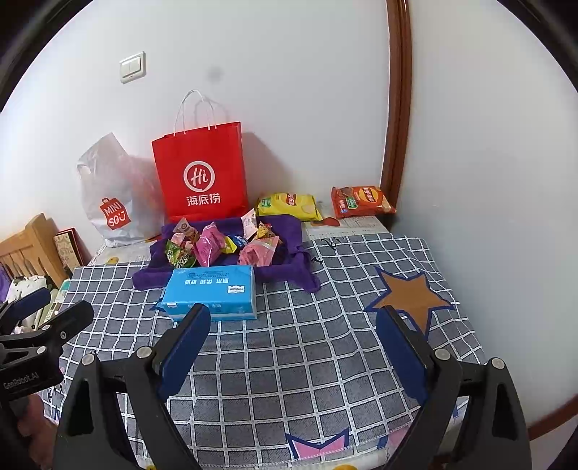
(1) Find the distance between the spot at (276, 93) and the spot at (386, 89). (in inches)
Solution: 13.9 inches.
(2) How far is the spot at (197, 221) from where the picture was taken in inches?
Solution: 22.0 inches.
(3) How far would I have to move to get from the spot at (290, 104) to the spot at (247, 153) in a straight line in inches?
Solution: 7.7 inches.
(4) camera to the spot at (262, 272) distance pls
(in inches)
Solution: 16.2 inches.
(5) Is the spot at (471, 258) more remote from the camera than the spot at (290, 104)? Reply YES or NO.
Solution: NO.
(6) Which is farther from the spot the photo was taken from, the spot at (276, 93) or the spot at (247, 153)?
Solution: The spot at (247, 153).
(7) Report the depth value at the spot at (386, 89). (in inches)
Solution: 21.1 inches.
